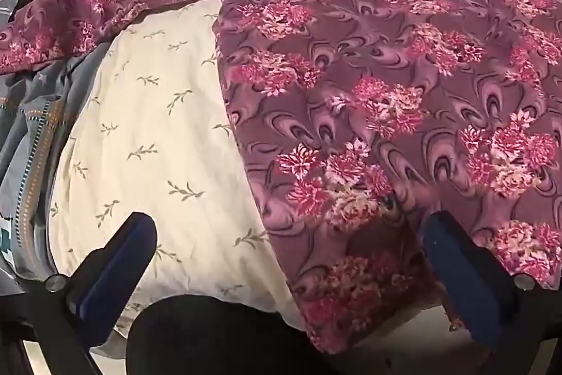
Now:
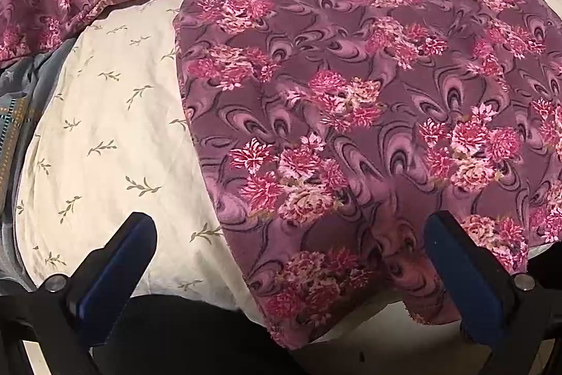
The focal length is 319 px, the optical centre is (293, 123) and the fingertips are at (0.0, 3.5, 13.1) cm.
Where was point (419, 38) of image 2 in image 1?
[458, 45]
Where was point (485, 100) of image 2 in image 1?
[523, 106]
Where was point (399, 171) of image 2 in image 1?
[443, 178]
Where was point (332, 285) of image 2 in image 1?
[373, 291]
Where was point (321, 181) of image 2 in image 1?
[367, 187]
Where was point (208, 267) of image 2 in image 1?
[251, 272]
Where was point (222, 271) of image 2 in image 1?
[265, 276]
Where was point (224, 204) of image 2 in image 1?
[270, 209]
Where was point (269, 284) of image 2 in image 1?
[313, 289]
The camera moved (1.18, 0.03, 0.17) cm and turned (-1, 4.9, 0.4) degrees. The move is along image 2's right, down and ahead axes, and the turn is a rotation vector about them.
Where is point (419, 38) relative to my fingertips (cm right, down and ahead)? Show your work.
Match in image 1: (458, 45)
Lens distortion: too large to triangulate
Depth by eye ~ 24.4 cm
Right of the camera ~ 10.5 cm
Down from the camera ~ -7.1 cm
Offset = (right, down, depth) - fingertips = (10.5, -7.1, 24.4) - (0.0, 3.5, 13.1) = (10.5, -10.6, 11.3) cm
Between the fingers? no
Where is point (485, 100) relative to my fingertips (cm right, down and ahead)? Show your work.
Match in image 1: (523, 106)
Lens distortion: too large to triangulate
Depth by eye ~ 20.6 cm
Right of the camera ~ 14.3 cm
Down from the camera ~ -1.8 cm
Offset = (right, down, depth) - fingertips = (14.3, -1.8, 20.6) - (0.0, 3.5, 13.1) = (14.3, -5.3, 7.5) cm
Between the fingers? no
